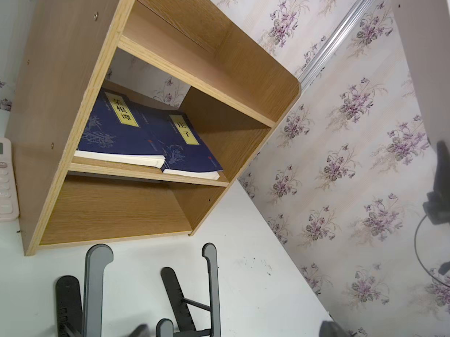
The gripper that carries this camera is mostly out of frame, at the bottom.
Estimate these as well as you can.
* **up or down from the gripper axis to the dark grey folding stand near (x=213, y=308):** down
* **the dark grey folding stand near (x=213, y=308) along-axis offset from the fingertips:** 21.0 centimetres
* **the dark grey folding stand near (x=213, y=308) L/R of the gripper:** left
